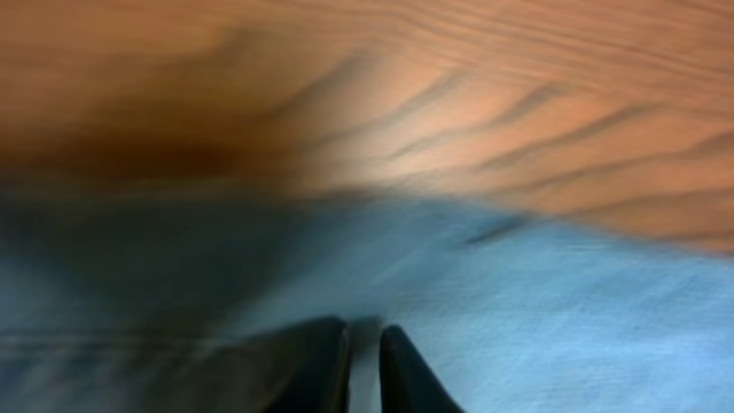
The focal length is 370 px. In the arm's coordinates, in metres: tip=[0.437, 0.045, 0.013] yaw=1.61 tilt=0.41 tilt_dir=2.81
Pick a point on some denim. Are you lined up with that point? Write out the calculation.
Denim: at (564, 317)
Going straight down, the gripper lands at: (355, 312)
Offset right in the picture: about 0.071 m
Offset up in the picture: about -0.006 m
Picture right, in the arm's axes = (cos(yaw), sin(yaw)) = (cos(1.61), sin(1.61)) = (-0.039, 0.999)
Picture up, in the arm's axes = (-sin(yaw), cos(yaw)) = (-0.999, -0.039)
Move = offset right * picture right + offset up * picture up = 0.071 * (-0.039, 0.999) + (-0.006) * (-0.999, -0.039) = (0.003, 0.071) m
New position = tip + move = (0.437, 0.045) + (0.003, 0.071) = (0.440, 0.116) m
Length of the move = sqrt(0.003^2 + 0.071^2) = 0.071 m
Lined up (within 0.02 m)? 0.071 >= 0.02, so no
